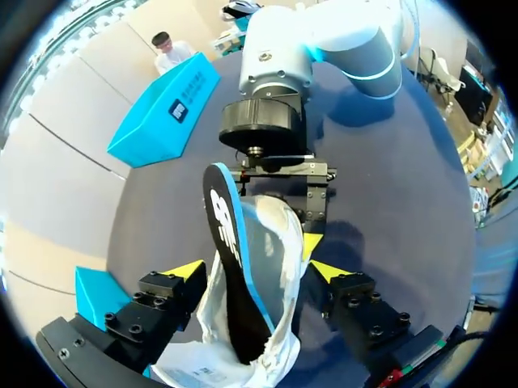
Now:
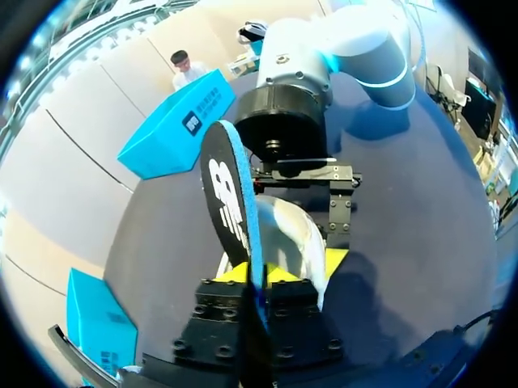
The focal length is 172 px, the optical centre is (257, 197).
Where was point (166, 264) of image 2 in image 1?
[166, 249]
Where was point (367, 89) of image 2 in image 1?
[352, 80]
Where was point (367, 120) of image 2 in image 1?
[350, 106]
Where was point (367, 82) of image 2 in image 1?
[352, 74]
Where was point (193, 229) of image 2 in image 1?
[187, 215]
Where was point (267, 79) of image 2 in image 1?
[249, 77]
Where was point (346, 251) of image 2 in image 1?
[321, 236]
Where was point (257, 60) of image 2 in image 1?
[242, 39]
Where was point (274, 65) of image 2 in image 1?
[257, 62]
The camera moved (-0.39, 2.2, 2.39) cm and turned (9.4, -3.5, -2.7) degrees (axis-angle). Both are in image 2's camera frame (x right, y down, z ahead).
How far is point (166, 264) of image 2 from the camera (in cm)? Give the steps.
Same point in image 1: (166, 249)
Lens distortion: too large to triangulate
Depth: about 27.6 cm
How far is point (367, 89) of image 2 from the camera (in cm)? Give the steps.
Same point in image 1: (352, 80)
Lens distortion: too large to triangulate
Depth: about 17.7 cm
